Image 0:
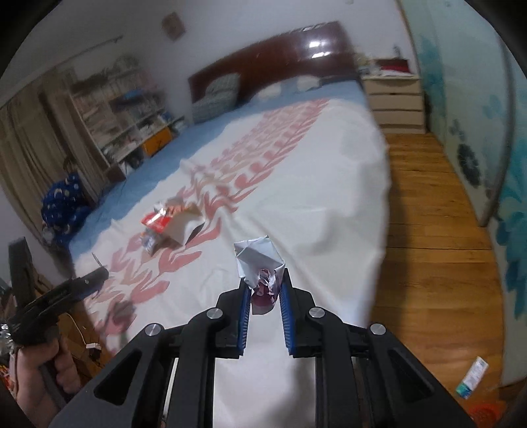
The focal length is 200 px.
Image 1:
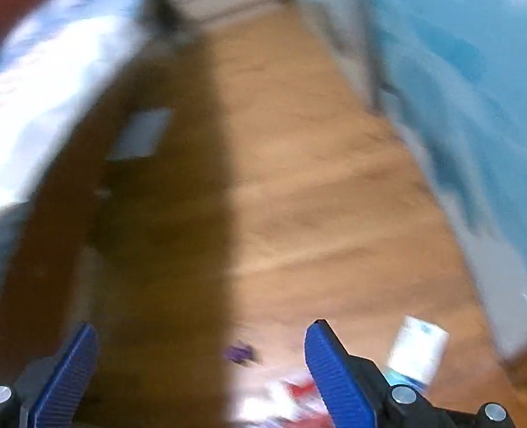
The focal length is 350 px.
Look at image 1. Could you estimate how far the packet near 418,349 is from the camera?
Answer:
Looks like 21.9 in.
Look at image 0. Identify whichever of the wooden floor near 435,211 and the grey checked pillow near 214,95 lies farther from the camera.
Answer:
The grey checked pillow is further.
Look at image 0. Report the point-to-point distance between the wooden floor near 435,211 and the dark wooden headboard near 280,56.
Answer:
Approximately 69.3 in.
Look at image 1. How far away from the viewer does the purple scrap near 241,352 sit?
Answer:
It's roughly 25.2 in from the lens.
